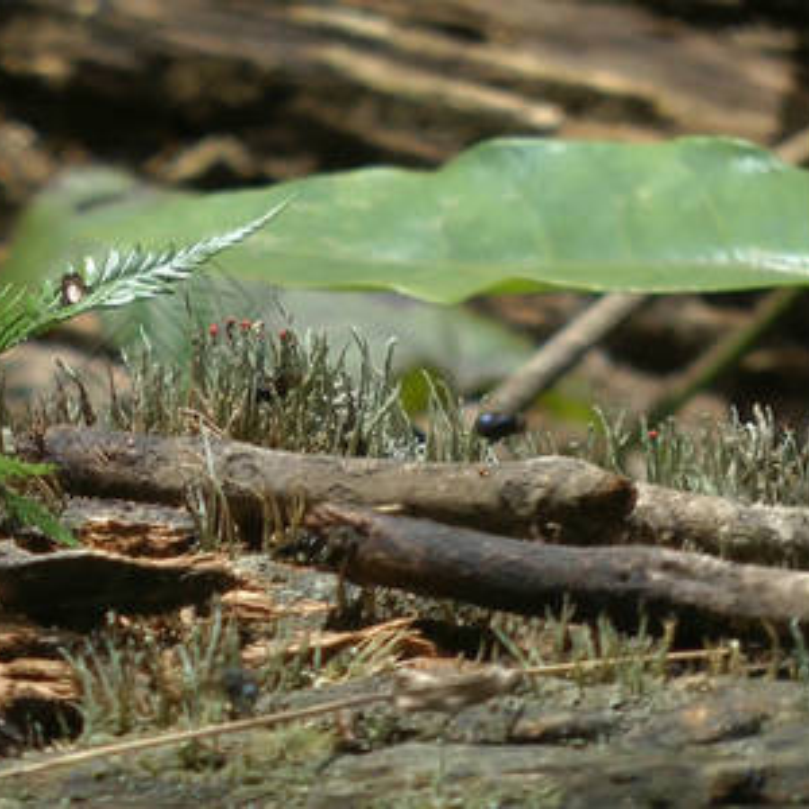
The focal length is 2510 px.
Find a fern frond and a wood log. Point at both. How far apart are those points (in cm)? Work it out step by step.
Fern frond: pixel (47, 306), depth ≈ 49.2 cm
Wood log: pixel (349, 481), depth ≈ 45.2 cm
Offset across the image ≈ 6.4 cm
Depth offset = 49.2 - 45.2 = 4.0 cm
Straight-line distance = √(offset across the image² + depth offset²) = √(6.4² + 4.0²) = 7.5 cm
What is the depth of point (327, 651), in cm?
43.5
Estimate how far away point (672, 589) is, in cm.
39.7
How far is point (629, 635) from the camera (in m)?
0.405
